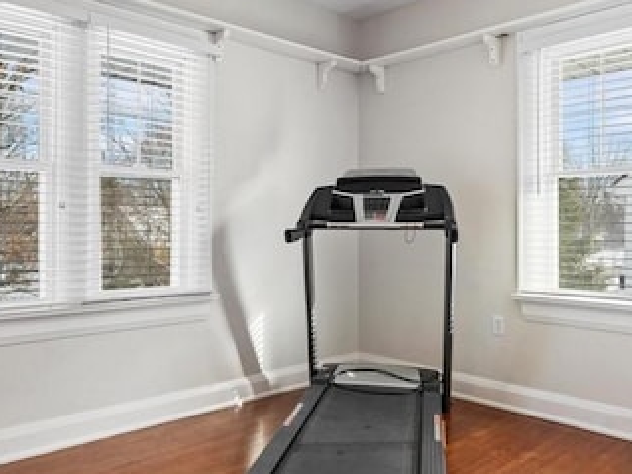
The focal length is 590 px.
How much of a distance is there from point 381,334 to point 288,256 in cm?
98

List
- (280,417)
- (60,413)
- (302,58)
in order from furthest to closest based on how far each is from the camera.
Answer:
(302,58)
(280,417)
(60,413)

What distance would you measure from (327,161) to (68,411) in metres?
2.48

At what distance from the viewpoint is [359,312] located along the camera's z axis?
15.3 ft

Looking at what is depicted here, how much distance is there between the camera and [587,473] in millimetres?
2837

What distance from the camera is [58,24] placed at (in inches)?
118

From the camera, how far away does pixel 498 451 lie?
308 cm

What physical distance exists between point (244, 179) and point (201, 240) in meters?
0.53

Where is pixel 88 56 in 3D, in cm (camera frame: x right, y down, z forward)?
(-123, -97, 309)

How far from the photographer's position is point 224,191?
3.76m

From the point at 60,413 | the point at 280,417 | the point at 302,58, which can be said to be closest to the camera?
the point at 60,413

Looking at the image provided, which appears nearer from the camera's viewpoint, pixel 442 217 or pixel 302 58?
pixel 442 217

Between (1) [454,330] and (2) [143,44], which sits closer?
(2) [143,44]

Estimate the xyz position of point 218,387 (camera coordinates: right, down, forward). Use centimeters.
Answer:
(-62, 94, 370)

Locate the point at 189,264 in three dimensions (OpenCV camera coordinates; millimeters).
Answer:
(-789, 171, 3609)

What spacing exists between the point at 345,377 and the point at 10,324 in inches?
73.3

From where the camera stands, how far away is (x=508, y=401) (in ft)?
12.5

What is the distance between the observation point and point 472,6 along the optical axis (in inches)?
158

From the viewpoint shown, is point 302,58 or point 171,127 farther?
point 302,58

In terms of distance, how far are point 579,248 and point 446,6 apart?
185 centimetres

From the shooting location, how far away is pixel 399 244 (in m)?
4.43

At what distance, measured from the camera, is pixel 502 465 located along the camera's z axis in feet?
9.53

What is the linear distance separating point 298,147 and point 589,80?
1855mm
